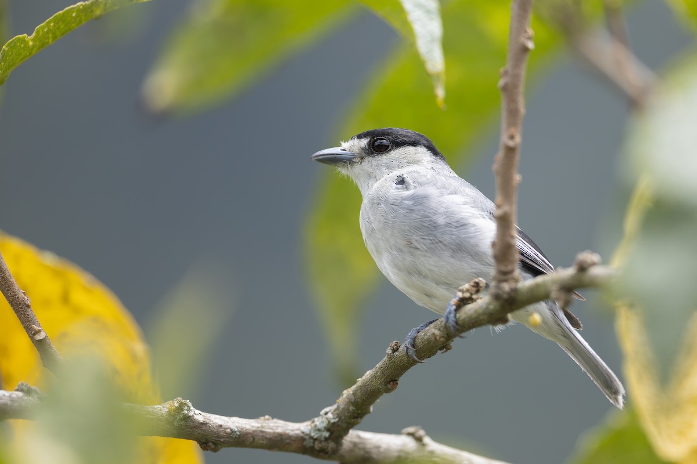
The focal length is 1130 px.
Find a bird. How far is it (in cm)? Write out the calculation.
Position in the image: (445, 236)
Edge pixels: (341, 144), (623, 400)
Size in the image = √((623 - 341)² + (400 - 144)²) = 381 px
Actual size ≈ 14.9 cm
Distance from the camera = focal length × actual size / size in the image = 1130 × 14.9 / 381 = 44.2 cm
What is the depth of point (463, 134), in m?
0.443
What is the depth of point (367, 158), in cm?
53.2
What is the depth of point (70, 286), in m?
0.344
